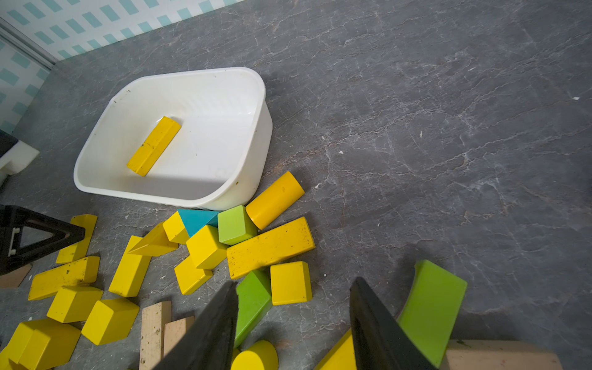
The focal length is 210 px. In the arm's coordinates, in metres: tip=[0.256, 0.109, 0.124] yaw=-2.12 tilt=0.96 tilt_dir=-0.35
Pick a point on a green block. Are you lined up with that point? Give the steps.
Green block: pixel (253, 298)
Going straight down, the gripper lands at: (324, 294)
Offset right in the picture: about -0.059 m
Offset up in the picture: about -0.003 m
Picture right, in the arm's axes = (cos(yaw), sin(yaw)) = (cos(-2.12), sin(-2.12)) = (-0.522, -0.853)
Picture up, in the arm's axes = (-sin(yaw), cos(yaw)) = (0.853, -0.522)
Move = offset right * picture right + offset up * picture up = -0.059 * (-0.522, -0.853) + (-0.003) * (0.853, -0.522) = (0.028, 0.052) m
Goal = tip + move = (0.256, 0.109) + (0.028, 0.052) = (0.284, 0.161) m
Distance to move = sqrt(0.028^2 + 0.052^2) = 0.059 m
Lined up (within 0.02 m)? 0.059 >= 0.02, so no
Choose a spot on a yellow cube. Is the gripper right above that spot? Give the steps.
Yellow cube: pixel (290, 290)
Going straight down, the gripper lands at: (324, 294)
Offset right in the picture: about -0.025 m
Offset up in the picture: about 0.002 m
Picture right, in the arm's axes = (cos(yaw), sin(yaw)) = (cos(-2.12), sin(-2.12)) = (-0.522, -0.853)
Picture up, in the arm's axes = (-sin(yaw), cos(yaw)) = (0.853, -0.522)
Move = offset right * picture right + offset up * picture up = -0.025 * (-0.522, -0.853) + 0.002 * (0.853, -0.522) = (0.015, 0.020) m
Goal = tip + move = (0.256, 0.109) + (0.015, 0.020) = (0.271, 0.129) m
Distance to move = sqrt(0.015^2 + 0.020^2) = 0.025 m
Lined up (within 0.02 m)? 0.025 >= 0.02, so no
